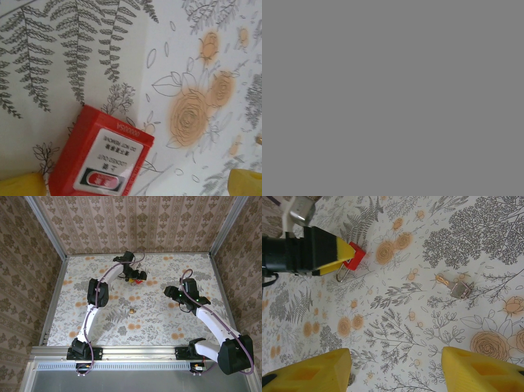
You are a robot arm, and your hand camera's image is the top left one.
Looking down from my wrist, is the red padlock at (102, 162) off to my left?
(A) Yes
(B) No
A
